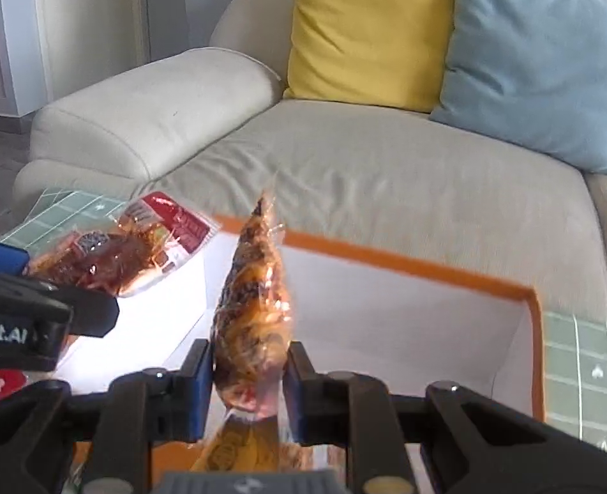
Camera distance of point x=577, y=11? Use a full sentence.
Point x=577, y=11 lies at roughly 79.7 centimeters from the camera.
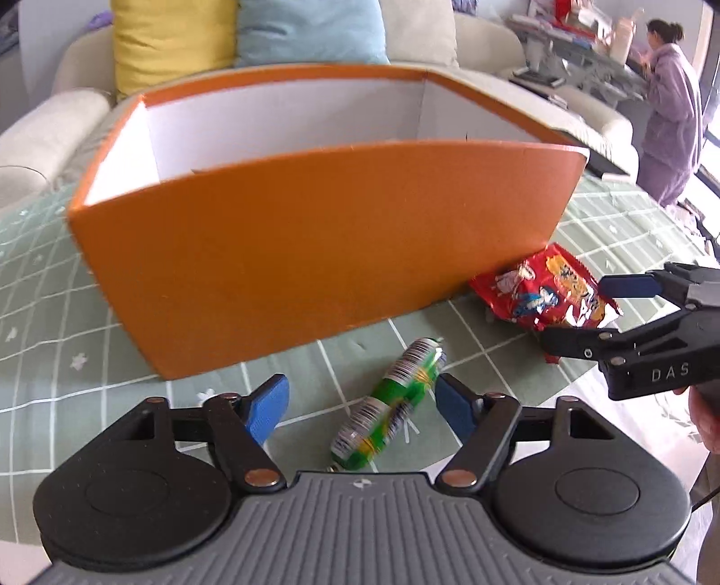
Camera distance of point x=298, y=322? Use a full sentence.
Point x=298, y=322 lies at roughly 17.5 centimeters from the camera.
